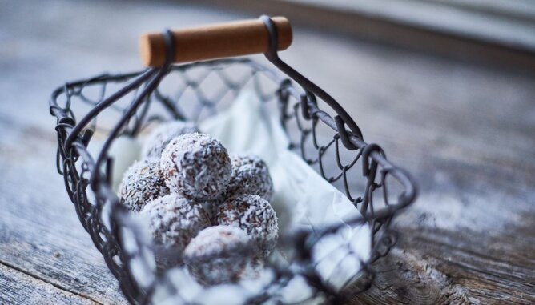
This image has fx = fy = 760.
Q1. Hey, how wide's the energy ball located at (219, 255), in cm?
A1. 3.0

Q2. Give an estimate of the overall length of the wooden basket handle located at (215, 41). Report lengths in cm.
A2. 7.0

Q3. What's the camera's distance to the energy ball located at (219, 255), in cm?
A3. 31.7

Q4. Please report the distance between the lens and the wooden basket handle located at (215, 41). Report lengths in cm.
A4. 35.5

